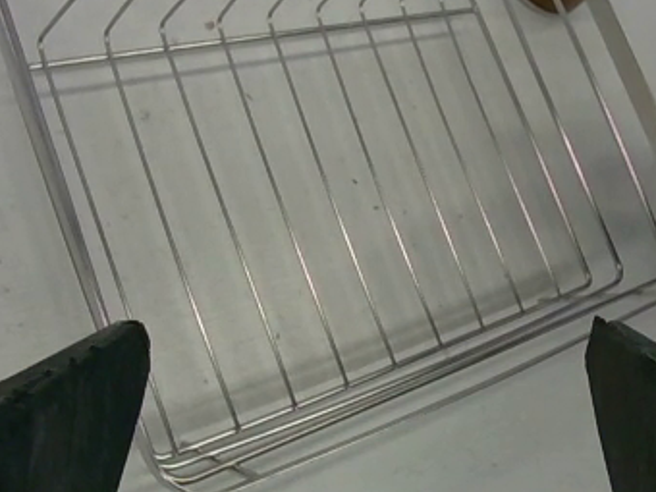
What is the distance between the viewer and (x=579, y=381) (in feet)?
1.514

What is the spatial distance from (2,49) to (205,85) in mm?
101

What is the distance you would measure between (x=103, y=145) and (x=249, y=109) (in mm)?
83

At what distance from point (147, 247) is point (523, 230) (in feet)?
0.767

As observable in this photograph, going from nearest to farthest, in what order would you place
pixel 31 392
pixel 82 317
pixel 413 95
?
pixel 31 392 < pixel 82 317 < pixel 413 95

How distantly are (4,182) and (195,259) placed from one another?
96 millimetres

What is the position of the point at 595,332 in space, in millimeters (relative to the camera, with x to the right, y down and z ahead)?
(52, 17, 143)

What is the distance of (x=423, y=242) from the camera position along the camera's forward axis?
17.61 inches

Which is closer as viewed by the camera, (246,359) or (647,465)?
(647,465)

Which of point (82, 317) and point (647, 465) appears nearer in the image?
point (647, 465)

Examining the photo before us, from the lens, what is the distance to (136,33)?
420mm

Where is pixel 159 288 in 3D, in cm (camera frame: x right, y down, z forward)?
(-8.3, 2.1, 38.5)

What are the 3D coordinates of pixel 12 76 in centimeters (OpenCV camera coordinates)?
(-15.6, -8.4, 38.8)

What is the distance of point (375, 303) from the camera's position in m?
0.425

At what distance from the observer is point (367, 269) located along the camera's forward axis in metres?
0.429

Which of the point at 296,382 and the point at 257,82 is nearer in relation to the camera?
the point at 296,382

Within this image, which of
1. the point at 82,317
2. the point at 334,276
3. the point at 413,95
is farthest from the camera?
the point at 413,95

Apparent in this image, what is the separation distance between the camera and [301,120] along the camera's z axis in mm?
440

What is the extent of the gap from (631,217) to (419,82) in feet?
0.596

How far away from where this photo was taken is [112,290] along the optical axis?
0.376m

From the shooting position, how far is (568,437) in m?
0.446

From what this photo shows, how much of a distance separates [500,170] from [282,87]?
0.494ft

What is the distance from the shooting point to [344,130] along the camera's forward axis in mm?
450
